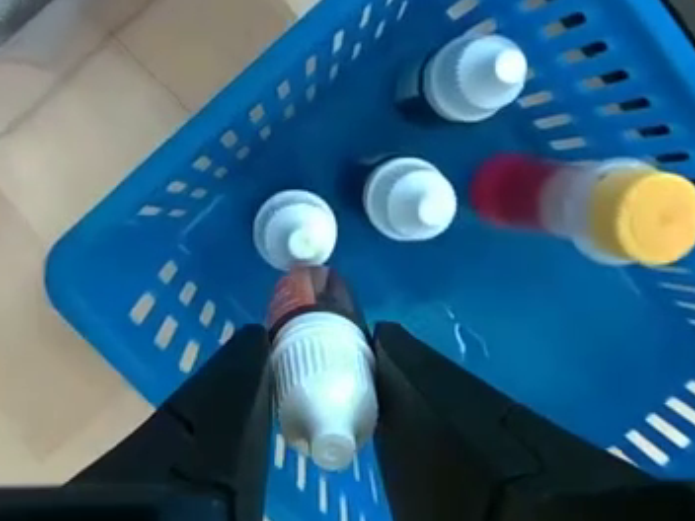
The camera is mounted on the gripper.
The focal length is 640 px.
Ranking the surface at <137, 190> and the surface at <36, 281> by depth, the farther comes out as the surface at <36, 281>.
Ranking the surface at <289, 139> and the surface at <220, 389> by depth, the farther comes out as the surface at <289, 139>.
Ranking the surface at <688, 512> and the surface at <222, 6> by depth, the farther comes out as the surface at <222, 6>.
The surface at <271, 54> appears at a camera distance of 10.9 centimeters.
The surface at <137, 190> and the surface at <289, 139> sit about 6.0 centimeters from each other.
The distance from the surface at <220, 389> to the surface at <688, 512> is 5.3 centimeters.
